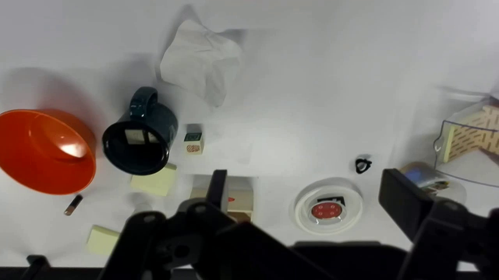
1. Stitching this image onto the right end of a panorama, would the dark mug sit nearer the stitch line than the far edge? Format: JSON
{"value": "yes"}
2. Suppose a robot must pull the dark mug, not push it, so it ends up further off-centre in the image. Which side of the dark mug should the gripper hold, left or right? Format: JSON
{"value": "left"}
